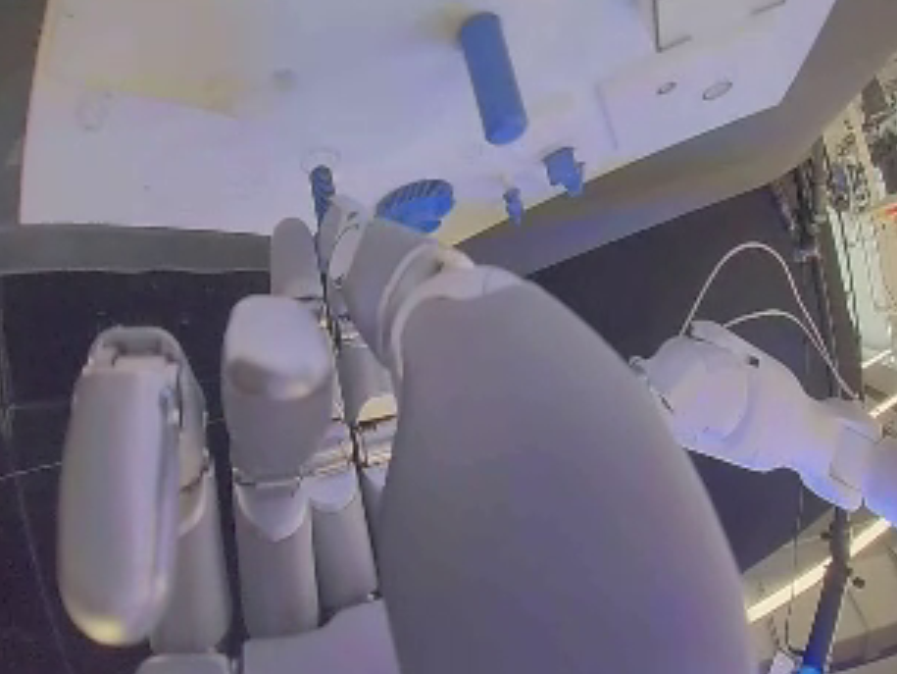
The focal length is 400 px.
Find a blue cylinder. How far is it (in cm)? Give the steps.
Pixel: (483, 45)
Edge pixels: (477, 17), (510, 142)
Size in pixels = sqrt((510 - 477)**2 + (142 - 17)**2) = 129 px
True size ~ 4.4 cm
Distance = focal length * true size / size in pixels = 400 * 4.4 / 129 = 13.6 cm
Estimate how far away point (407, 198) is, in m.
0.273
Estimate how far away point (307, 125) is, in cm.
17.2
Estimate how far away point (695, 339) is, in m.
0.384
